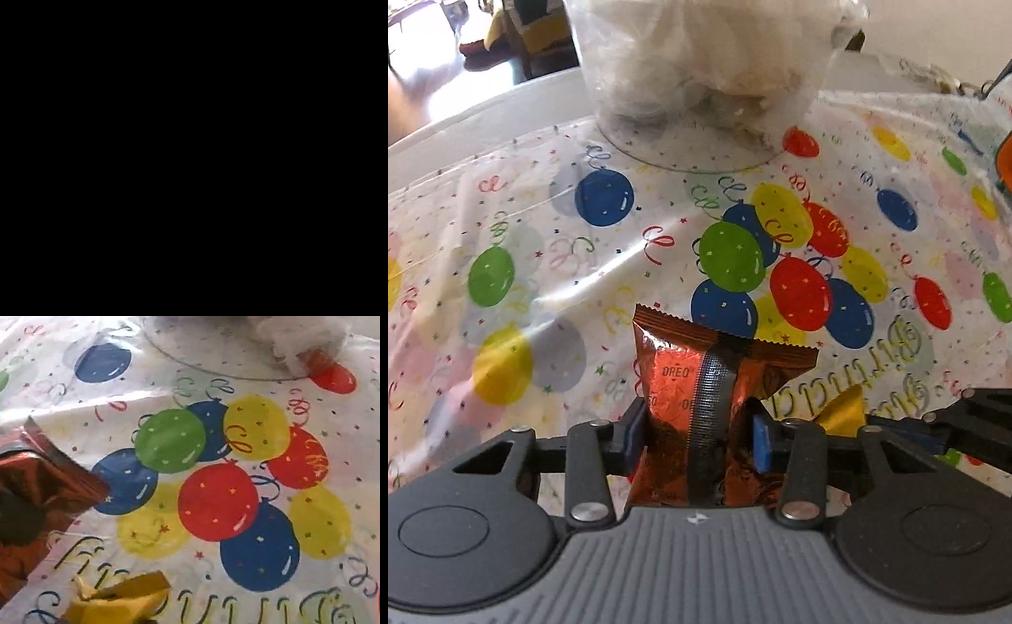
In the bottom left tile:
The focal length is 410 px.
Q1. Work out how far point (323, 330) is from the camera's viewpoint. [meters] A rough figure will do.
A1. about 0.26 m

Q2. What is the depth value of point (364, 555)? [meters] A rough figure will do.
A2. about 0.20 m

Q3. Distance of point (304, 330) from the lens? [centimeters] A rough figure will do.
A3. about 26 cm

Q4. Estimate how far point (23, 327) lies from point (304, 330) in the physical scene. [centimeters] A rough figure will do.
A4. about 25 cm

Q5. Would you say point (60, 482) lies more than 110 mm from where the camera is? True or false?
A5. true

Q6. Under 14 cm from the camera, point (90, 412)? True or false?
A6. false

